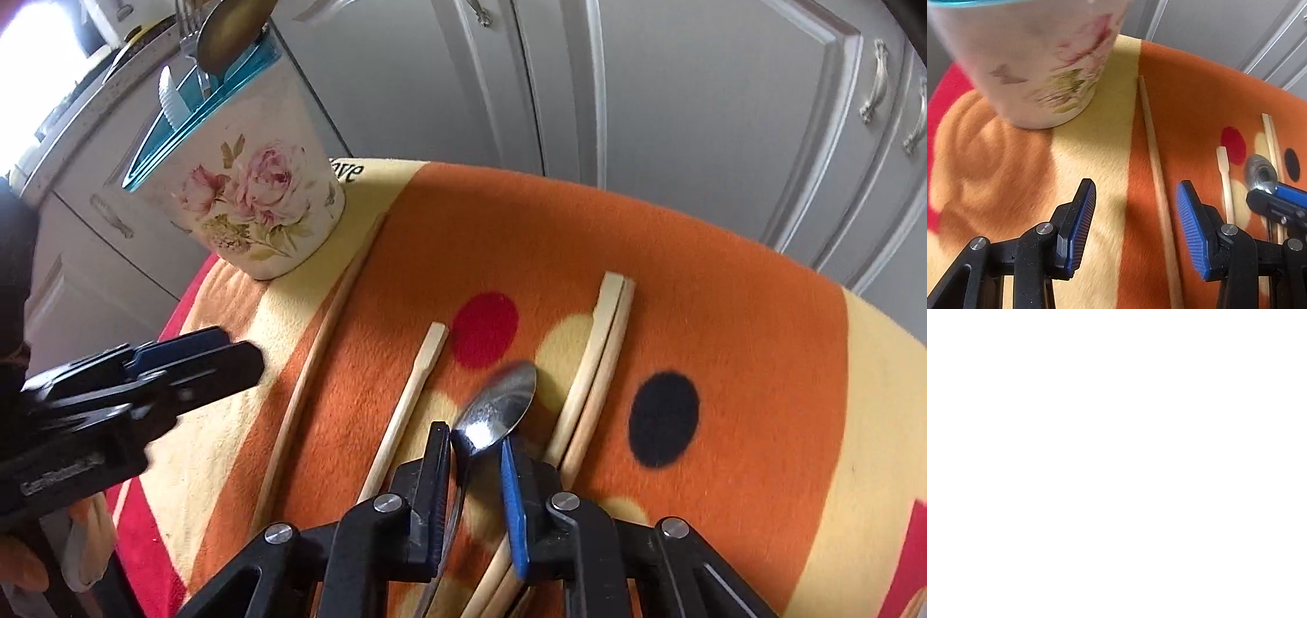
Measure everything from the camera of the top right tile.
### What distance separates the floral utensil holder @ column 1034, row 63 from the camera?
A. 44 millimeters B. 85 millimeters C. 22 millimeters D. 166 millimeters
B. 85 millimeters

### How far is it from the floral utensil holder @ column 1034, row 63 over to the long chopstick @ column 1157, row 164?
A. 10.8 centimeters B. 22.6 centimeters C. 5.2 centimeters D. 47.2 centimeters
A. 10.8 centimeters

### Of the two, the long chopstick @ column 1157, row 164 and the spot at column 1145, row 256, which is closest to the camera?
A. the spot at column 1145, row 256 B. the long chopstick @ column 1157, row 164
A. the spot at column 1145, row 256

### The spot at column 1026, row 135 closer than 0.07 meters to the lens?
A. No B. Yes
A. No

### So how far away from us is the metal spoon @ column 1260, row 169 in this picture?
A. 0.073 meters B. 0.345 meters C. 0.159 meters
C. 0.159 meters

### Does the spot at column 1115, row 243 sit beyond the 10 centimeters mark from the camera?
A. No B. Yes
B. Yes

